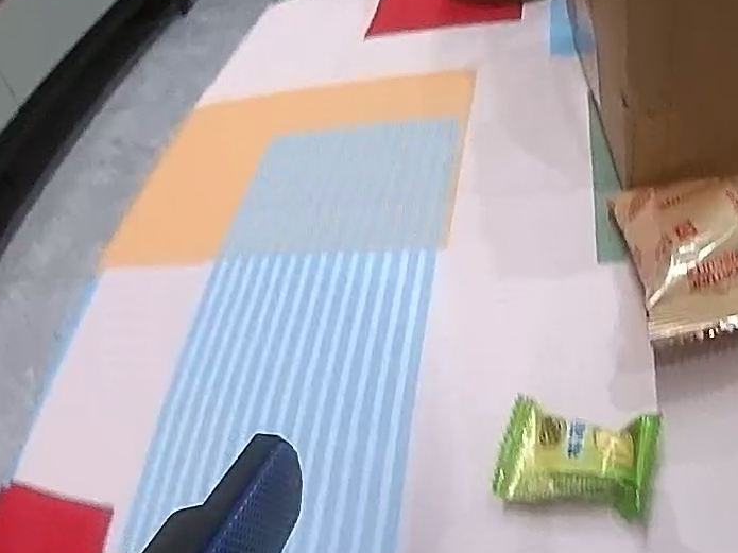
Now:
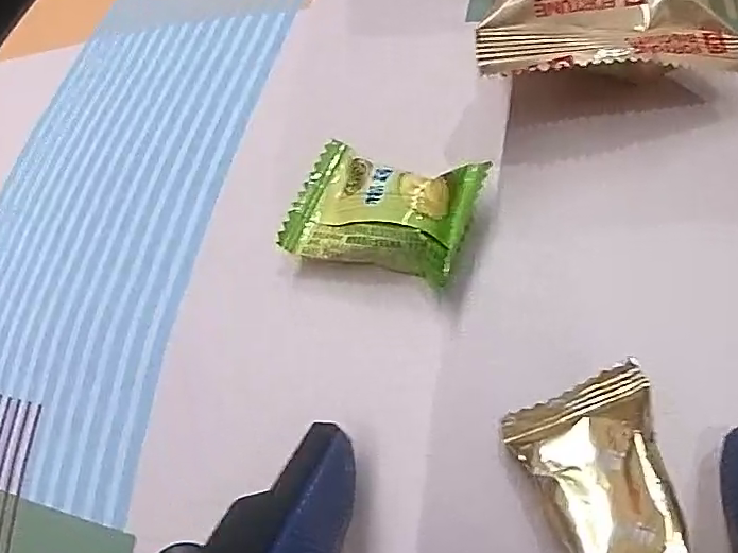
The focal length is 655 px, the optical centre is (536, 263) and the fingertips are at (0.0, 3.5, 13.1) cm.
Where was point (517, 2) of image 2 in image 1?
[673, 279]
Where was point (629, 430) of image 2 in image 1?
out of view
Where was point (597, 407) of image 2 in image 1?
out of view
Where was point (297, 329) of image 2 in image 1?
out of view
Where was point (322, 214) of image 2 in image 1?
[526, 464]
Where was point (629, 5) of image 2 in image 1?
out of view
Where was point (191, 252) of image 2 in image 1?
[398, 491]
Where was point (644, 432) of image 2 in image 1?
out of view
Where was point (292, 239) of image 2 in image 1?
[504, 486]
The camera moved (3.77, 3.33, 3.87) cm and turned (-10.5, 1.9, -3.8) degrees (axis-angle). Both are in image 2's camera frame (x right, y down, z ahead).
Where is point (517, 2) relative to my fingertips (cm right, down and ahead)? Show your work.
Same point in image 1: (673, 279)
Lens distortion: too large to triangulate
Estimated depth: about 14.1 cm
Right of the camera: about -0.4 cm
Down from the camera: about -6.0 cm
Offset = (right, down, depth) - fingertips = (-0.4, -6.0, 14.1) - (0.0, 3.5, 13.1) = (-0.4, -9.5, 1.0) cm
Would closing now pinch that exact spot? no
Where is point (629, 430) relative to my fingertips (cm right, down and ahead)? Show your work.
Same point in image 1: out of view, so can't triangulate
Estimated depth: about 11.6 cm
Right of the camera = (x - centre x) * depth / focal length = (629 - 536) * 11.6 / 655 = 1.6 cm
Down from the camera = (y - centre y) * depth / focal length = (430 - 263) * 11.6 / 655 = 3.0 cm
Offset = (right, down, depth) - fingertips = (1.6, 3.0, 11.6) - (0.0, 3.5, 13.1) = (1.6, -0.5, -1.5) cm
Would closing now pinch that exact spot? yes
